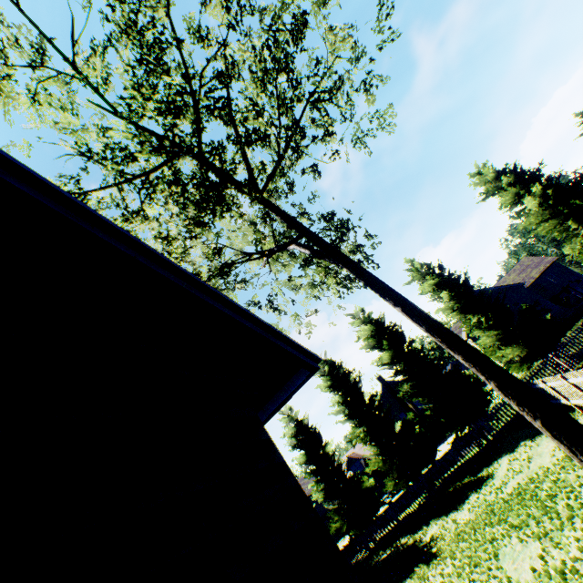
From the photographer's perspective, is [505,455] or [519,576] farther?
[505,455]

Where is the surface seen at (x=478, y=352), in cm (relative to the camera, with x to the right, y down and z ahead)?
(570, 187, 888)

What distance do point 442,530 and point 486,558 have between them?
5.37 meters

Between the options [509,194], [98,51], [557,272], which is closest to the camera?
[98,51]

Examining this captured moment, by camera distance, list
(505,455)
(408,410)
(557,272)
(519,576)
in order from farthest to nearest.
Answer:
(557,272), (408,410), (505,455), (519,576)

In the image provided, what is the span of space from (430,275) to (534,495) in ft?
56.2

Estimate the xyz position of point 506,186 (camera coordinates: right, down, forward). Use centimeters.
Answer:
(1697, -832, 2306)

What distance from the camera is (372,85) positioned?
12461 mm

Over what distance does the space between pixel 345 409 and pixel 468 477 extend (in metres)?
9.14

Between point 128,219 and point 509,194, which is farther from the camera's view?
point 509,194

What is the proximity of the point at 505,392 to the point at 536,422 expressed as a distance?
93 centimetres

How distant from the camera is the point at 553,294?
46.7 meters

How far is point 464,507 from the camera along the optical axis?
1173 cm

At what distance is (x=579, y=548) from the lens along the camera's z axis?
5098mm

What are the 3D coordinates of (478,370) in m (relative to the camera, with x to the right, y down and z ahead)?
(5.61, 2.36, 8.74)

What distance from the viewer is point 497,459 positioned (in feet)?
44.4

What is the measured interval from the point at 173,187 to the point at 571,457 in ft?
54.6

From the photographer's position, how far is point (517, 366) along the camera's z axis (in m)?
19.5

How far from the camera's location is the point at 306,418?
23.3 meters

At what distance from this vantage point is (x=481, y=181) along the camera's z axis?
24094 mm

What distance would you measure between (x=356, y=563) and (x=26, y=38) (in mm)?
30449

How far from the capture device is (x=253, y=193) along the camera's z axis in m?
11.8

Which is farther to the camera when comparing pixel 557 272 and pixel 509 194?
pixel 557 272
